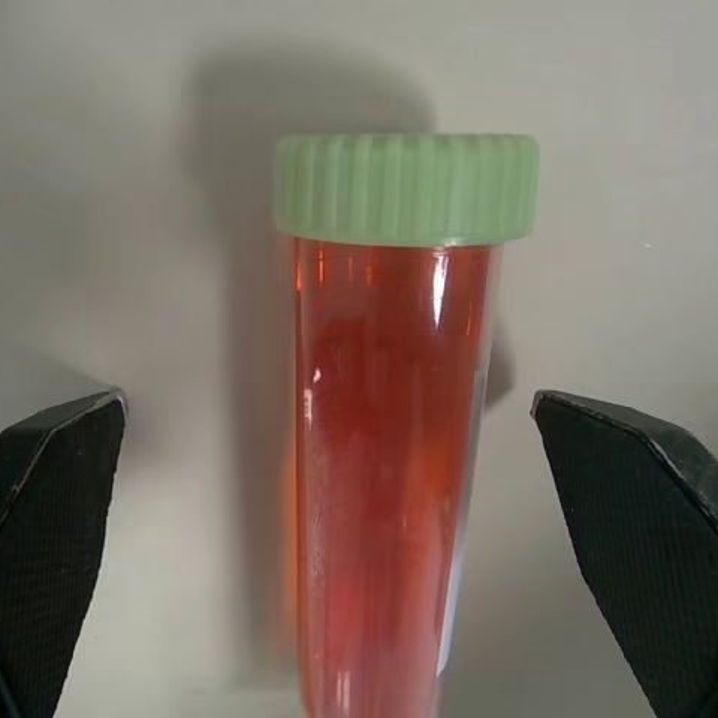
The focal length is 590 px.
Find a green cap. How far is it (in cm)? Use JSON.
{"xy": [401, 190], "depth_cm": 7.1}
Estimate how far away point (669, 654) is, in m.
0.067
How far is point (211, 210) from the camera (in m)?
0.093
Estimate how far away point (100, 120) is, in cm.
8.8
